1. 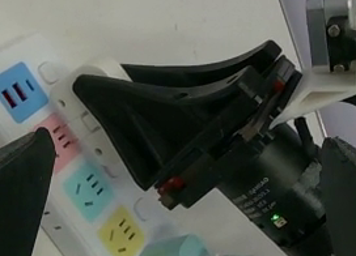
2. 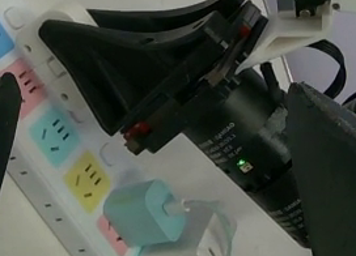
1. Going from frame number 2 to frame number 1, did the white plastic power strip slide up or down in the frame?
down
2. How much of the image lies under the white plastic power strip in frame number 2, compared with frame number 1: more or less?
more
